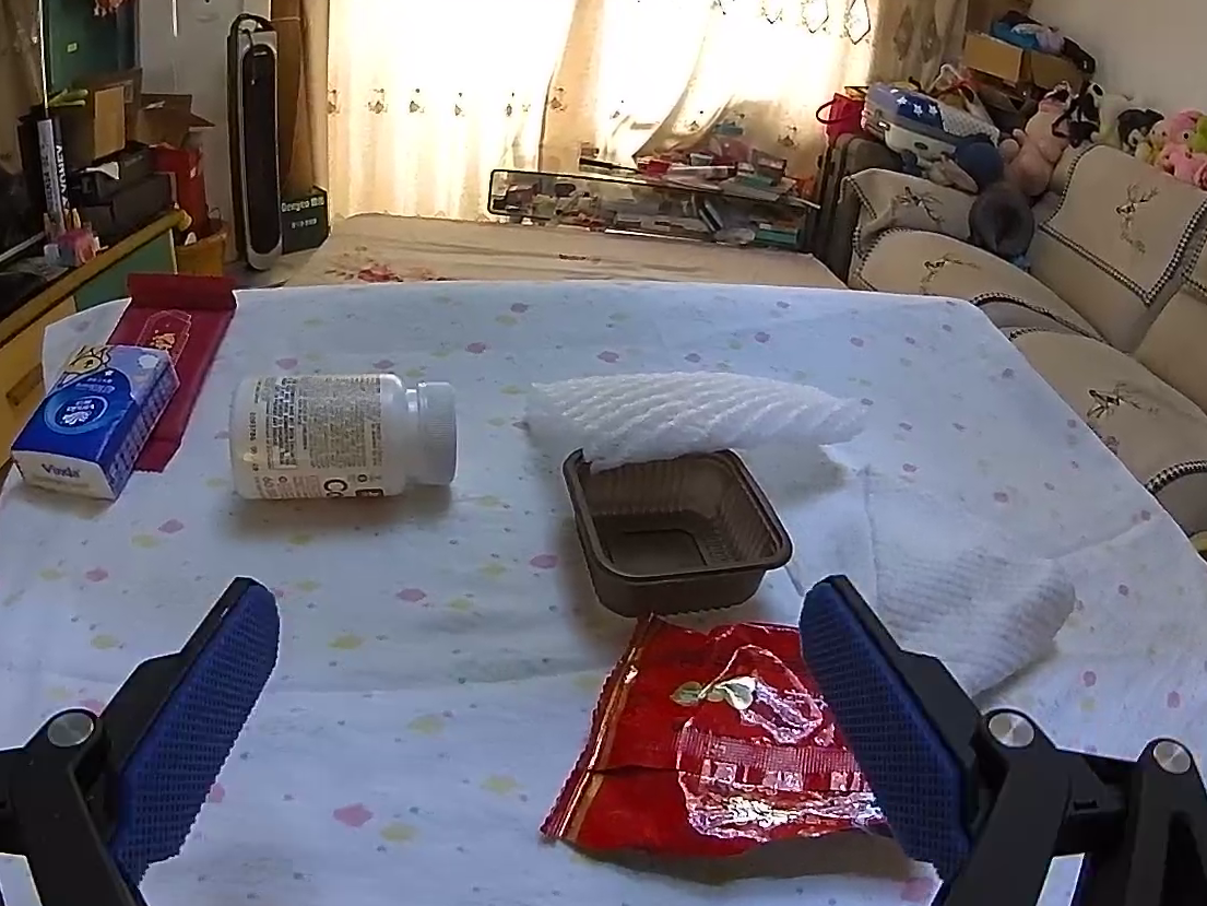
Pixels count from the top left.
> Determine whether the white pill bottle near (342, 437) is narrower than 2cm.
No.
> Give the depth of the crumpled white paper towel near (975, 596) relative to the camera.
19.3cm.
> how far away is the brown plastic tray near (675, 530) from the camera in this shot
25.3cm.
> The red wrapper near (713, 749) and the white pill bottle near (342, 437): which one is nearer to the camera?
The red wrapper.
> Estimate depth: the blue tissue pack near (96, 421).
23.7cm.
